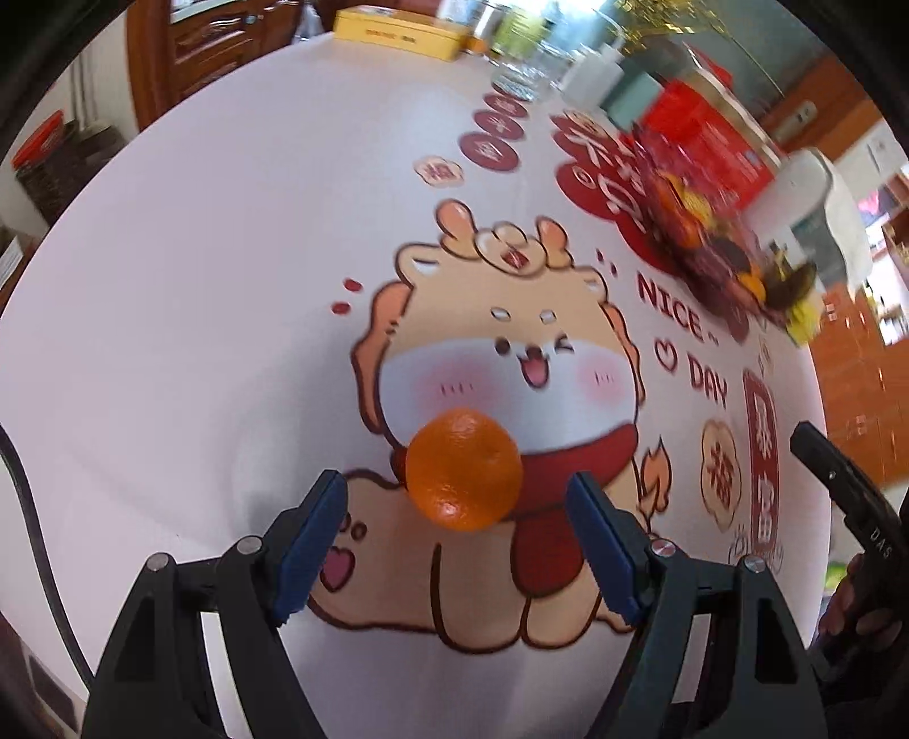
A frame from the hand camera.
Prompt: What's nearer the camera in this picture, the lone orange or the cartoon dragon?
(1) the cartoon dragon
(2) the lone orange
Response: 2

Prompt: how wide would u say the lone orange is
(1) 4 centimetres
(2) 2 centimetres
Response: 1

